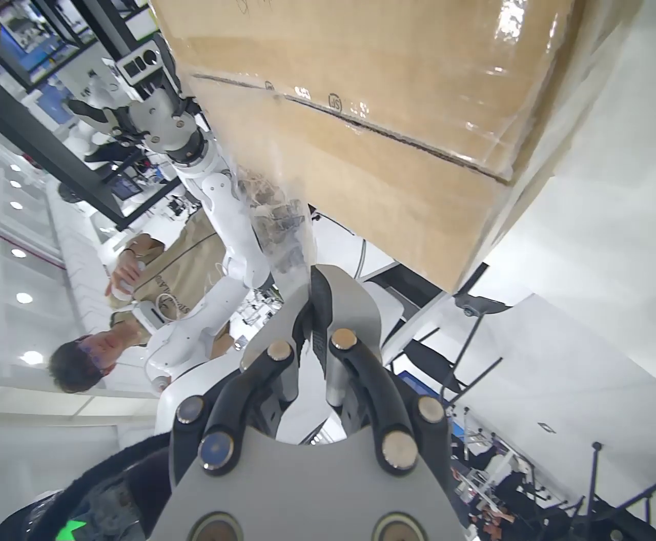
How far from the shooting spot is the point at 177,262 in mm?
929

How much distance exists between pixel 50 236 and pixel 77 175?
5199mm

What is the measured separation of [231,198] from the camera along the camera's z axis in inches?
18.83

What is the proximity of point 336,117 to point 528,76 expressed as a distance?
94mm

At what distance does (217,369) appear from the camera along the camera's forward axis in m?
0.451

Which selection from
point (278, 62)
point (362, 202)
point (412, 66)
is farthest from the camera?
point (362, 202)

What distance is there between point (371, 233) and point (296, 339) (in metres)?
0.141

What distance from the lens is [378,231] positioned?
201mm

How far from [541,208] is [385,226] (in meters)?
0.199

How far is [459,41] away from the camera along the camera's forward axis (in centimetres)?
7.0

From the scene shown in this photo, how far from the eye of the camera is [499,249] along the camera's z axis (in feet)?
1.097

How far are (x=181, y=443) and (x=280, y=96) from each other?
18.9 centimetres

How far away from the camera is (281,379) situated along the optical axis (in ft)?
0.250

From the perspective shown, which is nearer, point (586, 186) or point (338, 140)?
point (338, 140)

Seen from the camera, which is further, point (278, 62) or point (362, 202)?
point (362, 202)

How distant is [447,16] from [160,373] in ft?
2.090

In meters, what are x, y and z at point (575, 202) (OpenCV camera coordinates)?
(0.241, -0.062, 0.219)

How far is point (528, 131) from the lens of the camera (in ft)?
0.242

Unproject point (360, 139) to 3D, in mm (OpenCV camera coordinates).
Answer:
(21, -71, 136)

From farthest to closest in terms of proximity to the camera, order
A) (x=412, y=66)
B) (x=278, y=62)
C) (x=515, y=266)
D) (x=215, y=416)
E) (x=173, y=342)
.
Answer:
(x=173, y=342)
(x=515, y=266)
(x=278, y=62)
(x=412, y=66)
(x=215, y=416)

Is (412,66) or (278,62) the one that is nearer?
(412,66)

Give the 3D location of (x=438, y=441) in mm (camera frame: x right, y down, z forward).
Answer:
(29, 44, 61)

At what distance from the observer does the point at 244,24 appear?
0.134m
